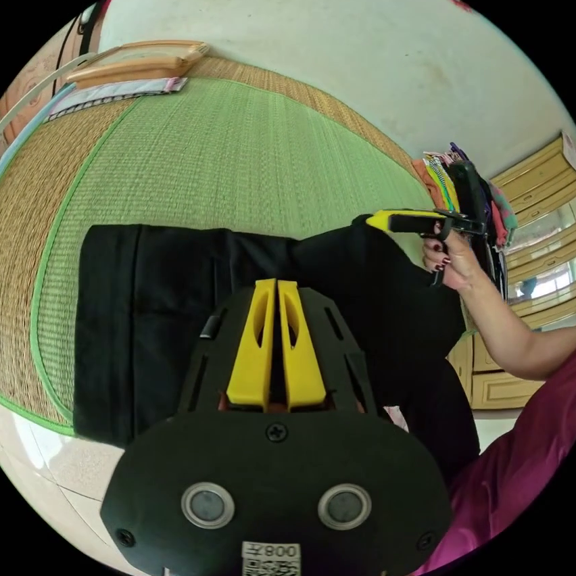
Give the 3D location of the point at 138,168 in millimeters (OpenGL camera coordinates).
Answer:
(-298, 247, -265)

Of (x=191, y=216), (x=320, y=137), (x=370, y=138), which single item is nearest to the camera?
(x=191, y=216)

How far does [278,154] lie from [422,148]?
155.3cm

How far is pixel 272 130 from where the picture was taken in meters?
0.472

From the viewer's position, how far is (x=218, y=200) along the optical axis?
338mm

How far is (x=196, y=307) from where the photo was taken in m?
0.242

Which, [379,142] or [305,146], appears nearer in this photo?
[305,146]

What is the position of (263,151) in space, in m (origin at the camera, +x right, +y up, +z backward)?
(-0.061, 0.366, -0.429)

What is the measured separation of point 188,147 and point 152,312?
381mm

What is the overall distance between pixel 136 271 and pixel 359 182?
704mm

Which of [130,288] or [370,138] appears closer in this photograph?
[130,288]

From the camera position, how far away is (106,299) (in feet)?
0.583

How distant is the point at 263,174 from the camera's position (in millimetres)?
406

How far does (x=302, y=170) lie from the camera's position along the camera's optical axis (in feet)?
1.552

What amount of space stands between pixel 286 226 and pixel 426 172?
1.513 metres

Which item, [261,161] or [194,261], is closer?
[194,261]

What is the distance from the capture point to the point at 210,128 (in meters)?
0.369

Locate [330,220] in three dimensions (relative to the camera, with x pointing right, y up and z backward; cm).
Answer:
(10.9, 17.3, -46.3)

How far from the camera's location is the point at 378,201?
0.621 m

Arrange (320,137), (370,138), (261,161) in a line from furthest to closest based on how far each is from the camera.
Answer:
1. (370,138)
2. (320,137)
3. (261,161)

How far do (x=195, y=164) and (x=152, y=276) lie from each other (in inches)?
10.86

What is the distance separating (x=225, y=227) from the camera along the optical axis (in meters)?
0.331

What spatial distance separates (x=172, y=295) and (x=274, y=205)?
0.285 metres
